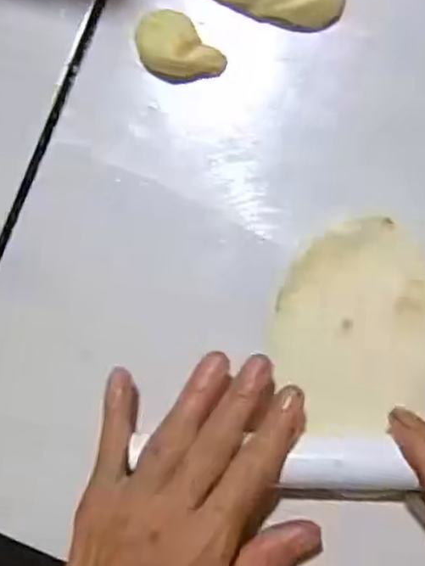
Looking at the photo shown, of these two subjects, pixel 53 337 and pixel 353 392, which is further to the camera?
pixel 53 337

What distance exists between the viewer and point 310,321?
36.5 centimetres

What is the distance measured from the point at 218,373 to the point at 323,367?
0.198 feet

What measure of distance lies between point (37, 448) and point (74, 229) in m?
0.137

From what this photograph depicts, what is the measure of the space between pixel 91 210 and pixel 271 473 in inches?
8.00

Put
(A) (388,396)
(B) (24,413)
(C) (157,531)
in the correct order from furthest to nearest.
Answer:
(B) (24,413), (A) (388,396), (C) (157,531)

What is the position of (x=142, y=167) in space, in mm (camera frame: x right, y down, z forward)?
(-47, -76, 437)

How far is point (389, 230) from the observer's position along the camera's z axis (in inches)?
14.07

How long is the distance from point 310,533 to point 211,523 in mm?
54

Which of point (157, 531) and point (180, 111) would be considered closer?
point (157, 531)

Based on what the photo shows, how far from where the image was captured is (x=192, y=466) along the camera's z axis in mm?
327

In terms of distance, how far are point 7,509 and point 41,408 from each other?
6.0cm

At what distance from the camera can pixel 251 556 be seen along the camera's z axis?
328 mm

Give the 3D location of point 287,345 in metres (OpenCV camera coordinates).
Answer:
(0.040, 0.033, 0.365)

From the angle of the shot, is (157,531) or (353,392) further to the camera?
(353,392)

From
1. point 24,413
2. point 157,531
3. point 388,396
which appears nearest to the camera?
point 157,531

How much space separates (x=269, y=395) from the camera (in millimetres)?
336

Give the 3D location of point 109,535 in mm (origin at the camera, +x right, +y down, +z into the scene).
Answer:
(-48, 117, 322)

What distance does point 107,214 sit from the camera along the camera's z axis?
1.431ft

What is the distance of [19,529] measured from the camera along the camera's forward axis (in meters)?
0.406

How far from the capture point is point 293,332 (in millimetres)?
365

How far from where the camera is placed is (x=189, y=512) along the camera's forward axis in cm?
32.0
